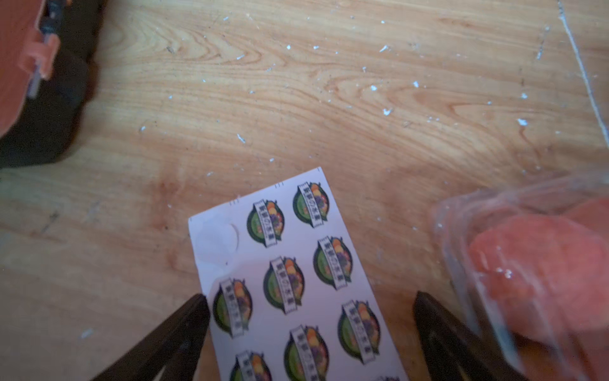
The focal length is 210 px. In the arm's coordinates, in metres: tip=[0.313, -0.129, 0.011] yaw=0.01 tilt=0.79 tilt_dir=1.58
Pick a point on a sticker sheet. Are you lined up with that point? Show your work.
Sticker sheet: at (297, 322)
Going straight down, the gripper lands at: (308, 304)
Gap right in the image ≈ -0.005 m
Gap up in the image ≈ -0.007 m
Image right, in the arm's axes = (cos(yaw), sin(yaw)) = (cos(0.01), sin(0.01)) = (1.000, 0.010)
Image up, in the arm's axes = (-sin(yaw), cos(yaw)) = (-0.010, 1.000)
Move = gap right × image right + gap up × image up = -0.005 × (1.000, 0.010) + (-0.007) × (-0.010, 1.000) = (-0.005, -0.007) m
New position = tip + move = (0.313, -0.129) + (-0.005, -0.007) = (0.308, -0.136) m
Distance to move = √((-0.005)² + (-0.007)²) = 0.009 m
Lined up (within 0.02 m)? 0.009 < 0.02, so yes
